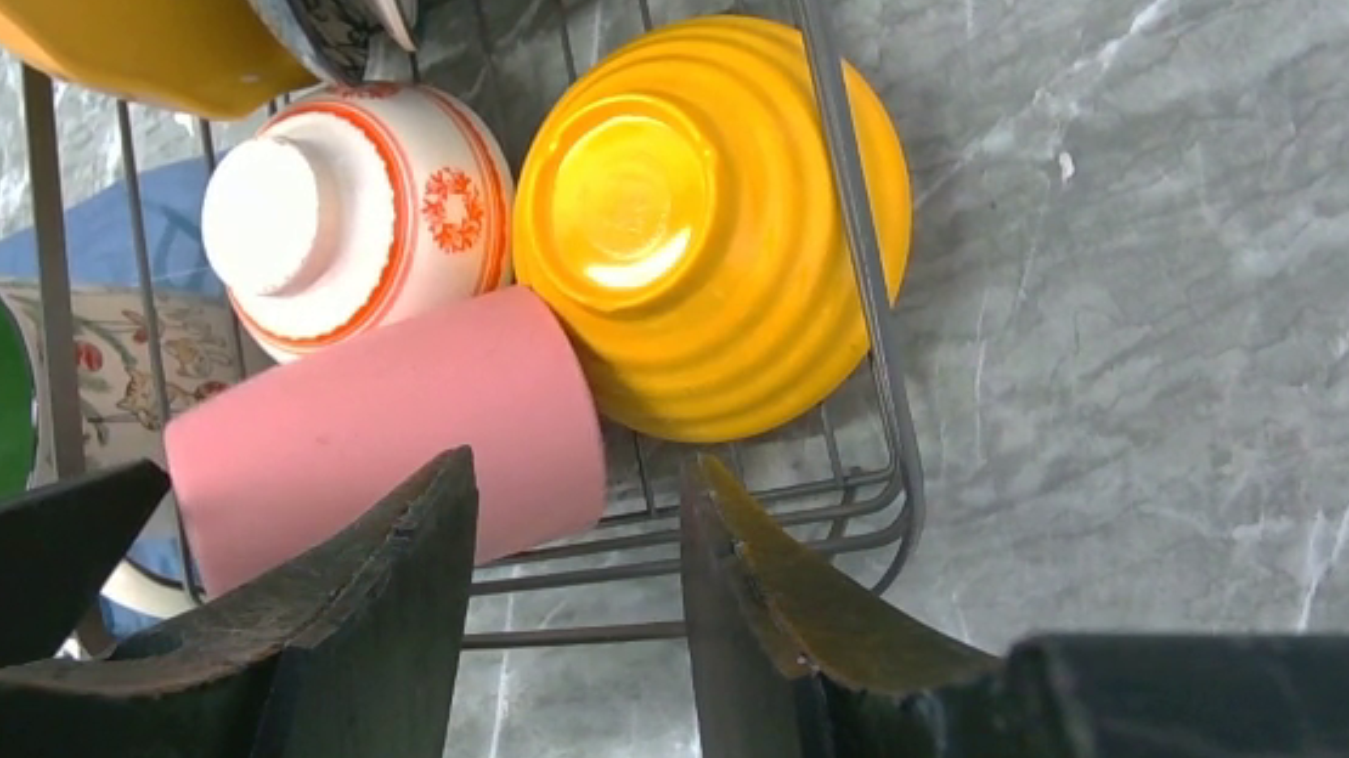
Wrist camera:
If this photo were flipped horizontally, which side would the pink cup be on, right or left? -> Right.
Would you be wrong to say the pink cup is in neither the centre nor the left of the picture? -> Yes.
